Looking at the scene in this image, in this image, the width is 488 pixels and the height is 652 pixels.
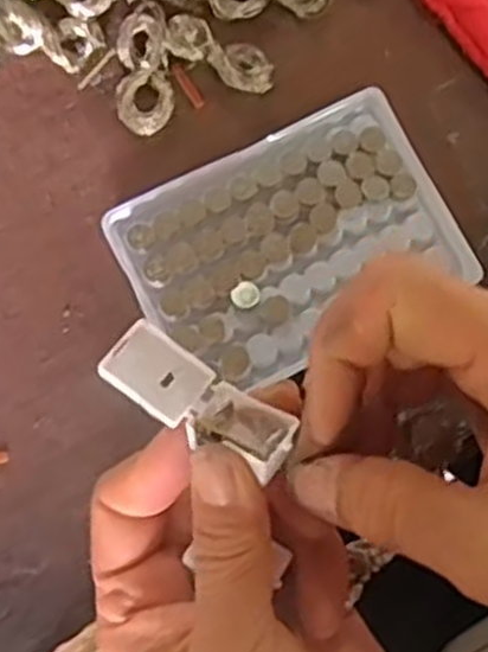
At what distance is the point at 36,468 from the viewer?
36.9 cm

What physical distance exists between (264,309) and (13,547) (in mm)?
135

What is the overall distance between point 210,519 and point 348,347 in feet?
0.21

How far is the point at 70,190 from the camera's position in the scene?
0.39 meters

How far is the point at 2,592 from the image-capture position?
364mm

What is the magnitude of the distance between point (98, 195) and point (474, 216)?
0.517ft

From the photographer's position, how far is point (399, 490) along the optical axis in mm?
226

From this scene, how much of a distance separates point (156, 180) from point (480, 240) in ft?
0.45

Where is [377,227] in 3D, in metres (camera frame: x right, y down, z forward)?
(0.056, -0.041, 0.375)

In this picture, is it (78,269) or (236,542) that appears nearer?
(236,542)

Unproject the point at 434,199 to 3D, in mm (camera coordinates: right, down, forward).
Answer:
(79, -53, 373)

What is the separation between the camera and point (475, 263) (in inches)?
14.50

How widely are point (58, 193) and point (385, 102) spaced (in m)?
0.14

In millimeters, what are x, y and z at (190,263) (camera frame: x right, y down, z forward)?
(-22, -26, 372)

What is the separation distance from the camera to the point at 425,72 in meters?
0.39

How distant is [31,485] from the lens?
36.8 centimetres

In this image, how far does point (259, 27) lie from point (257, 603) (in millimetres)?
253

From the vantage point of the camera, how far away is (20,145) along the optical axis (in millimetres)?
389

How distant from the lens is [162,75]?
382 millimetres
